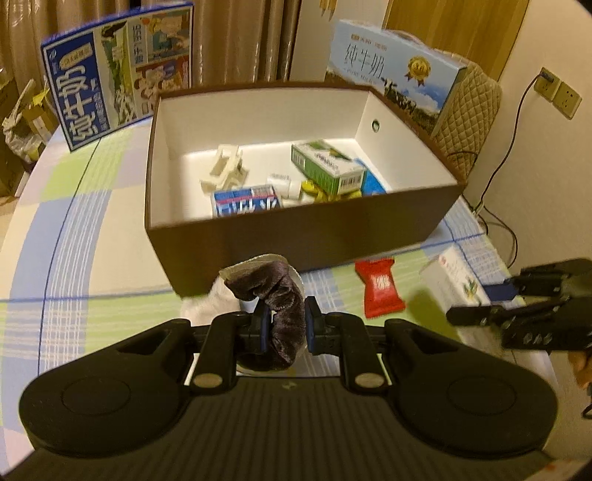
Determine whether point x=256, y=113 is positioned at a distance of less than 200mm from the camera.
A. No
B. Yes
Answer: A
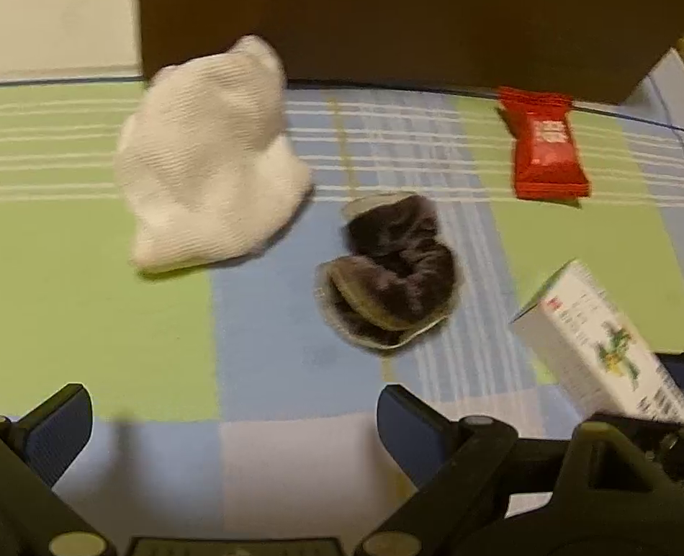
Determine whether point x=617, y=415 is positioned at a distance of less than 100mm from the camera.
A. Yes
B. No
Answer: B
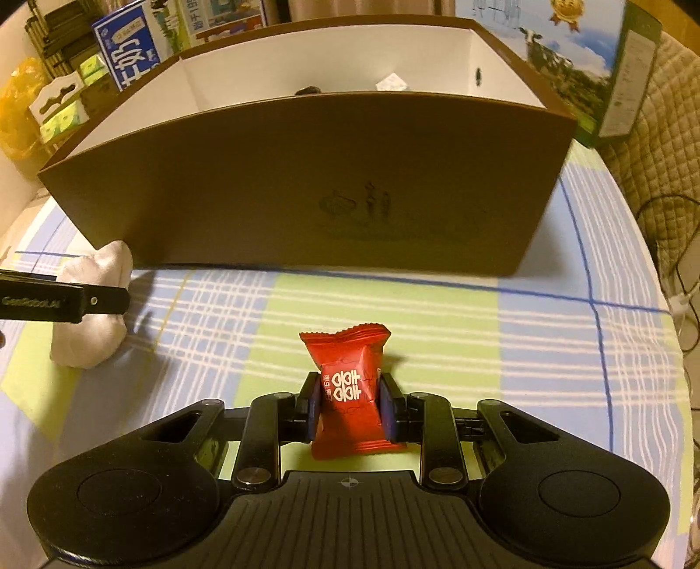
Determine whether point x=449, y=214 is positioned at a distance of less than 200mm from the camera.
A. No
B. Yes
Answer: B
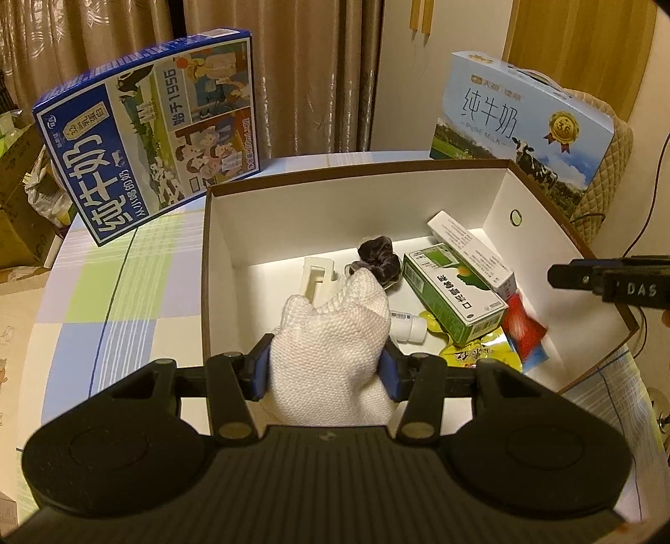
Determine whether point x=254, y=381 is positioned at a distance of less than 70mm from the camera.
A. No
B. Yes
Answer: A
